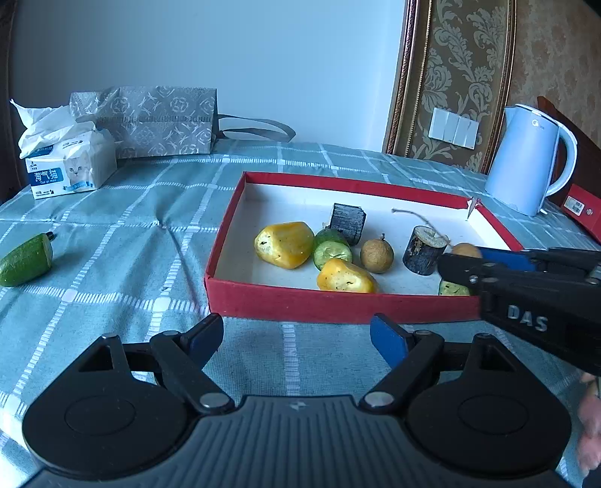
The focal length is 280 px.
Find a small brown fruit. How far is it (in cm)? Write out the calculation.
Location: (376, 251)
Edge pixels: (369, 240), (384, 271)
Size in pixels = √((384 - 369)² + (271 - 240)²) = 34 px
Actual size ≈ 2.9 cm
Depth = focal length × actual size / size in pixels = 280 × 2.9 / 34 = 23.9 cm
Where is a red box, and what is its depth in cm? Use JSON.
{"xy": [305, 200], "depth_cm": 32.6}
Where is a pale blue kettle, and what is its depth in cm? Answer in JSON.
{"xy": [518, 180], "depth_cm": 45.1}
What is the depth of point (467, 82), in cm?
58.9
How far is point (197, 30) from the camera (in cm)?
51.8
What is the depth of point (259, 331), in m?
0.176
